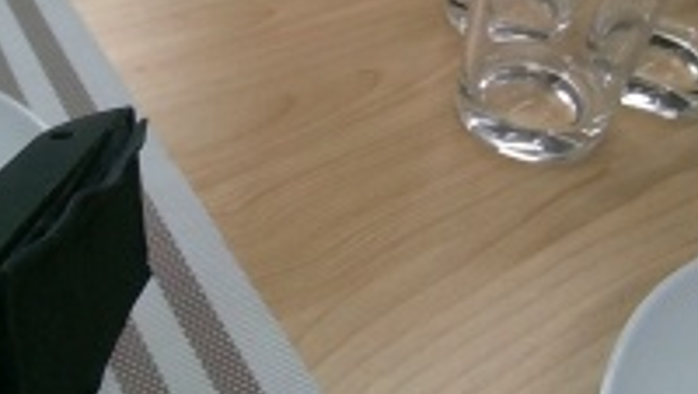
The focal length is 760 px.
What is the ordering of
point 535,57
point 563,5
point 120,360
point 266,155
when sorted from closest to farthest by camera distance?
point 120,360, point 563,5, point 535,57, point 266,155

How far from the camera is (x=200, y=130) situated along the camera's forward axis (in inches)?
11.64

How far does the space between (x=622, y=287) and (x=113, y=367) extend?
166 mm

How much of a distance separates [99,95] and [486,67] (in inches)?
6.07

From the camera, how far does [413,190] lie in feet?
0.93

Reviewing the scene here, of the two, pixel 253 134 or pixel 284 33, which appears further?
pixel 284 33

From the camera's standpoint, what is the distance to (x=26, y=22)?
0.33 meters

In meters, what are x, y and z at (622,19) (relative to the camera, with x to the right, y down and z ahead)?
(0.093, -0.060, 0.250)

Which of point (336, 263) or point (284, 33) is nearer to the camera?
point (336, 263)

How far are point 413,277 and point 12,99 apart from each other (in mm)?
173

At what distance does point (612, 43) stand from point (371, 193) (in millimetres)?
101

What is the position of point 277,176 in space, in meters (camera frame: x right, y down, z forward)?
(-0.026, -0.008, 0.283)

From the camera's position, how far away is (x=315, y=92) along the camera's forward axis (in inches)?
12.58

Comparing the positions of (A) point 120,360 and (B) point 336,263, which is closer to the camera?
(A) point 120,360

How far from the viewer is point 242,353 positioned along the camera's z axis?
9.09 inches

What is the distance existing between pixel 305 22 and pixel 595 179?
15.1 centimetres

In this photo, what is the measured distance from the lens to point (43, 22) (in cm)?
33.5

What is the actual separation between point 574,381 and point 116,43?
0.23 metres

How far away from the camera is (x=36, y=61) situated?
31.6 cm

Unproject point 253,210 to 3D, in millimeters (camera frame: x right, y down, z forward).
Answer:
(-34, 4, 270)

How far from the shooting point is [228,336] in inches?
9.24

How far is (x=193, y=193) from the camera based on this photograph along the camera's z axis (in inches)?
10.77

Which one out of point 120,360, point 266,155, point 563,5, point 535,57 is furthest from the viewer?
point 266,155
